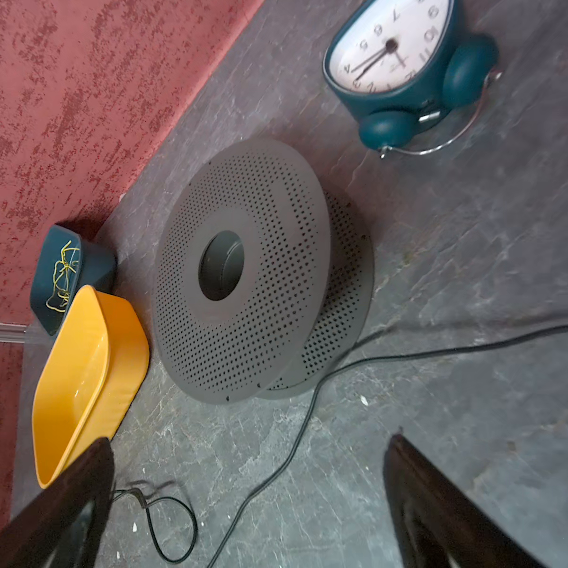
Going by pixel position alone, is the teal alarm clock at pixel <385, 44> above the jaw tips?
Yes.
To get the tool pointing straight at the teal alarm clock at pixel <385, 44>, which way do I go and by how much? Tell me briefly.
Adjust 9.5cm right and 12.0cm up.
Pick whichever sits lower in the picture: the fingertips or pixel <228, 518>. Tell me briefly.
Pixel <228, 518> is lower in the picture.
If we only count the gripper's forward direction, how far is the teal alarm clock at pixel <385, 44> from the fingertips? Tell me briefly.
Roughly 18.6cm.
